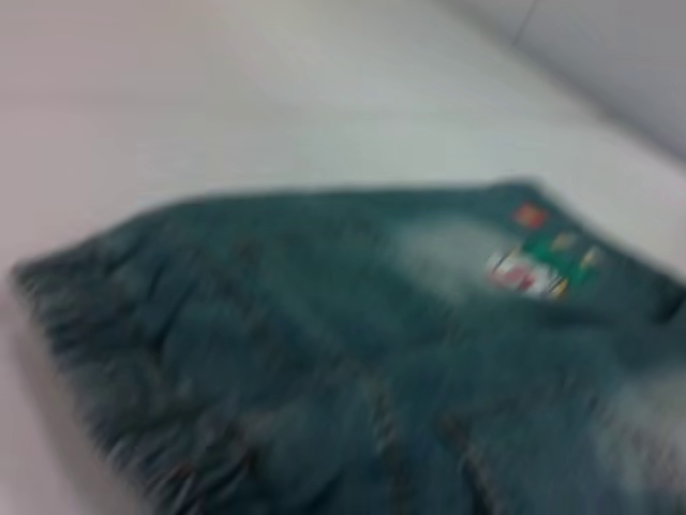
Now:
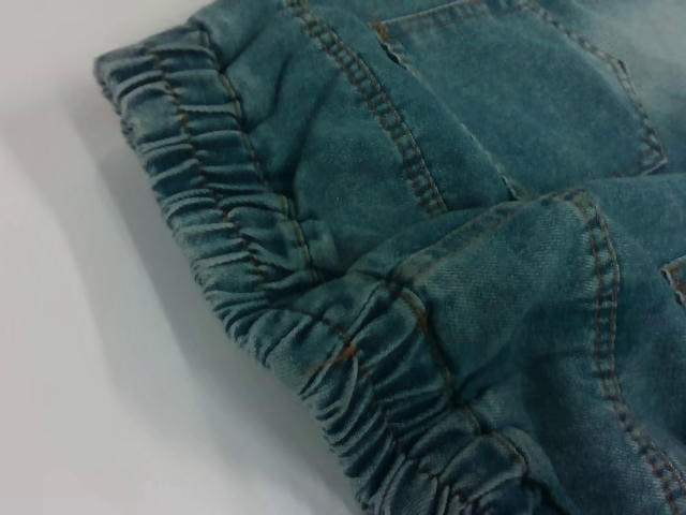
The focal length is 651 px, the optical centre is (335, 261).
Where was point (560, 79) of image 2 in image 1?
[378, 278]
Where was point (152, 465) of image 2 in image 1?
out of view
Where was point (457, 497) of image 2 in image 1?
out of view
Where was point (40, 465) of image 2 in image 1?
out of view
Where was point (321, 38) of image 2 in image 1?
[195, 251]
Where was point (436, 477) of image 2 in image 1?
out of view
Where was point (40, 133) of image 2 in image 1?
out of view
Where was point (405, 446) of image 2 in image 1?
out of view
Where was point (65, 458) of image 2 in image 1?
out of view
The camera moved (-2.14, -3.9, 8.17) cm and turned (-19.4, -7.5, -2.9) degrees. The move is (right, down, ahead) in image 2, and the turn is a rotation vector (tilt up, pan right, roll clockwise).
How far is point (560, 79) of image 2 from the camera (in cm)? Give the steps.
Match in image 1: (378, 278)
Lens distortion: small
Without the rotation = (378, 278) rotated by (19.4, 7.5, 2.9) degrees = (475, 53)
Shift in x = 475 − 560 = -85 px
Pixels from centre = 475 − 335 = 140 px
Depth = (focal length × move right − pixels from centre × move ahead) ÷ shift = (651 × (-2.14) − 140 × 8.17) ÷ (-85) = (-1393.14 − 1143.8) ÷ (-85) = -2536.94 ÷ (-85) = 29.8 cm
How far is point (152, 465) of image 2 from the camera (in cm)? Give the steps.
Match in image 1: out of view, so can't triangulate
Depth ≈ 19.1 cm
